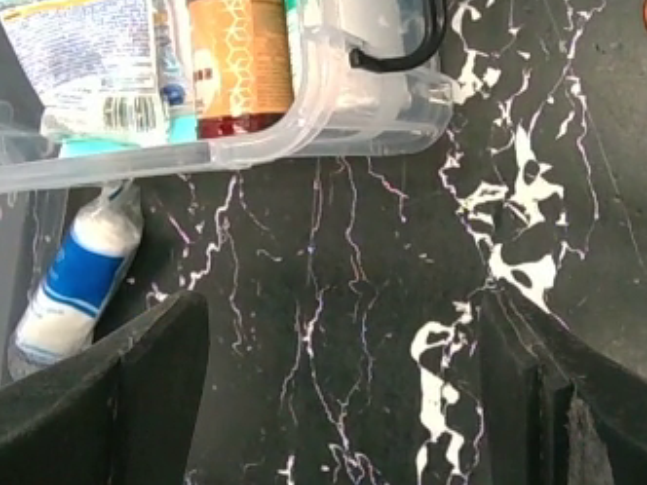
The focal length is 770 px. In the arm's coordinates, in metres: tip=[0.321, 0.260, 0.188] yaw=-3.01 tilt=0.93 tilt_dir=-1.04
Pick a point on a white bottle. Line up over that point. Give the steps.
White bottle: at (84, 275)
Spot straight below the gripper: (547, 245)
Error right in the image ≈ -0.213 m
Error up in the image ≈ -0.021 m
Image right, in the arm's axes = (cos(yaw), sin(yaw)) = (cos(-3.01), sin(-3.01)) = (-0.991, -0.131)
Image up, in the arm's axes = (-sin(yaw), cos(yaw)) = (0.131, -0.991)
Move = error right × image right + error up × image up = -0.213 × (-0.991, -0.131) + (-0.021) × (0.131, -0.991) = (0.208, 0.049) m
Target = tip + move = (0.321, 0.260) + (0.208, 0.049) = (0.529, 0.309) m
Length of the move = √(0.208² + 0.049²) = 0.214 m
Lined up before the move (within 0.02 m)? 0.214 ≥ 0.02, so no
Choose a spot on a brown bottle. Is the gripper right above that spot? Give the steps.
Brown bottle: at (246, 94)
Spot straight below the gripper: (547, 245)
Error right in the image ≈ -0.110 m
Error up in the image ≈ 0.059 m
Image right, in the arm's axes = (cos(yaw), sin(yaw)) = (cos(-3.01), sin(-3.01)) = (-0.991, -0.131)
Image up, in the arm's axes = (-sin(yaw), cos(yaw)) = (0.131, -0.991)
Move = error right × image right + error up × image up = -0.110 × (-0.991, -0.131) + 0.059 × (0.131, -0.991) = (0.117, -0.044) m
Target = tip + move = (0.321, 0.260) + (0.117, -0.044) = (0.438, 0.216) m
Length of the move = √(0.117² + (-0.044)²) = 0.125 m
Lined up (within 0.02 m)? 0.125 ≥ 0.02, so no
